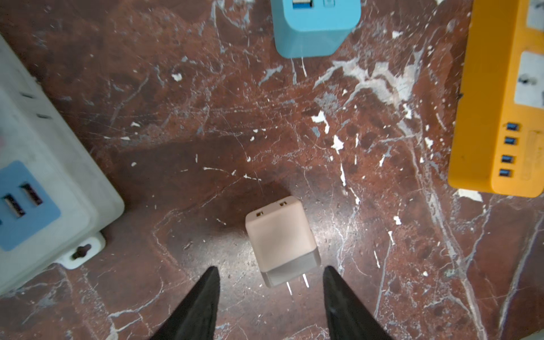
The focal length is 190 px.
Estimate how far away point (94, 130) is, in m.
0.130
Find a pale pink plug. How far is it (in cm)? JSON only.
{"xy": [281, 239], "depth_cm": 12.6}
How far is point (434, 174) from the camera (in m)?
0.166
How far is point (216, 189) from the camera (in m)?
0.143
